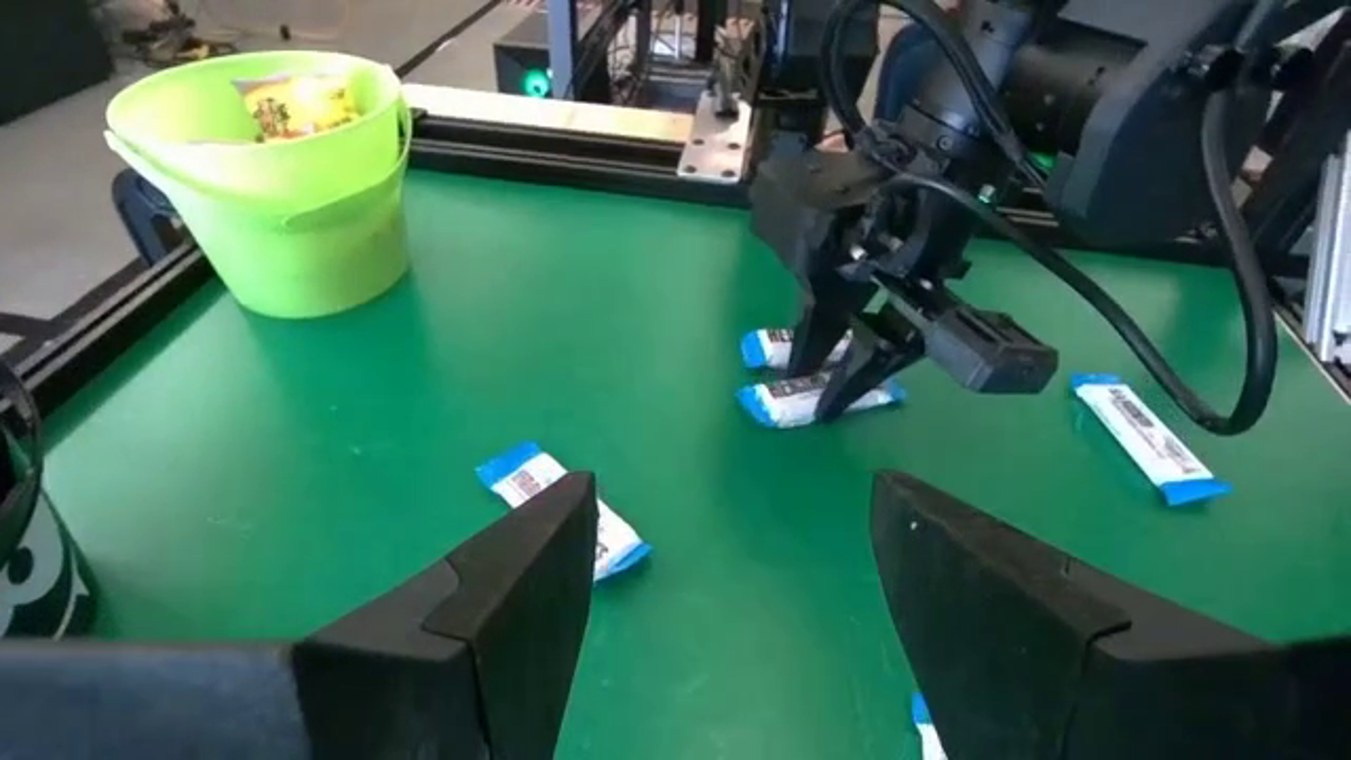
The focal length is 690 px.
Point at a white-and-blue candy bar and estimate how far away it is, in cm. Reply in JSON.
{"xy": [1170, 465], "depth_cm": 35.0}
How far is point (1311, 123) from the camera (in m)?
0.453
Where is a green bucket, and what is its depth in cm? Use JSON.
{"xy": [288, 203], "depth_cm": 35.3}
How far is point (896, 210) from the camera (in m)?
0.286
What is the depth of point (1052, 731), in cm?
6.4
